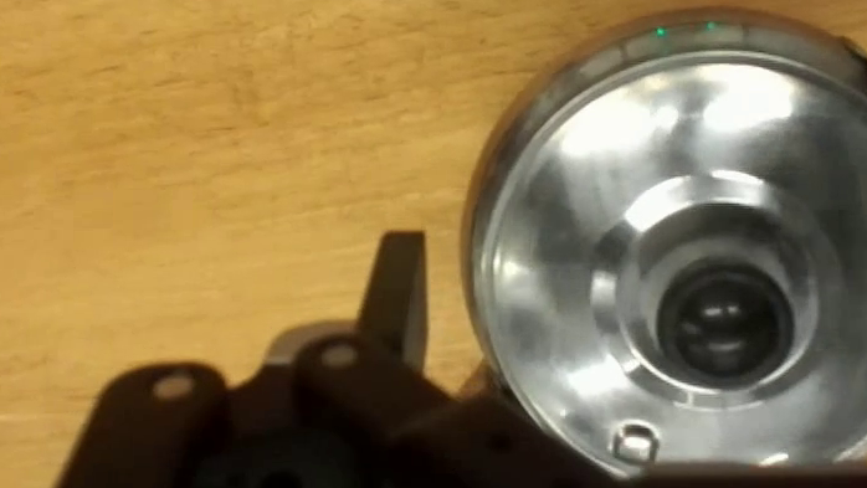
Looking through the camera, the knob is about 168 millimetres away.
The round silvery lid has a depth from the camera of 179 millimetres.
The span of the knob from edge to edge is 24 millimetres.
